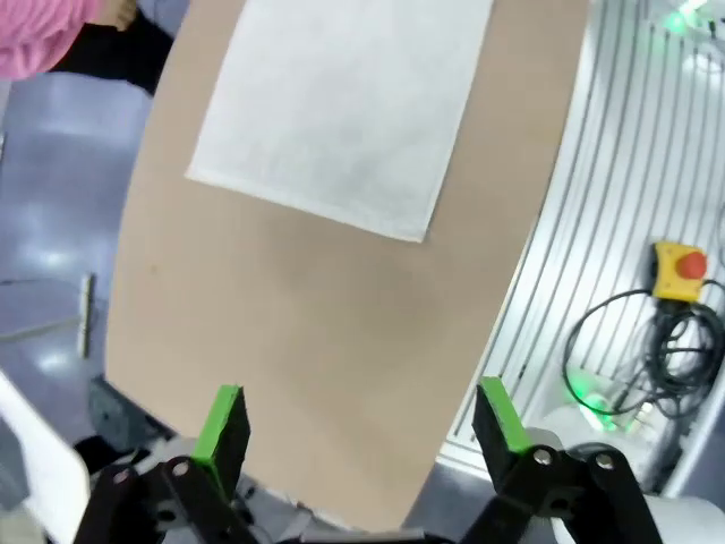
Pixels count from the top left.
**Now find how far the towel at <346, 103> is from the yellow stop button at <680, 269>. Answer in cm.**
approximately 50.3 cm

**The spot at pixel <293, 406> is how far from the camera (cm)?**
approximately 55.5 cm

**From the camera, how far is the towel at <346, 103> (cm)?**
approximately 48.5 cm

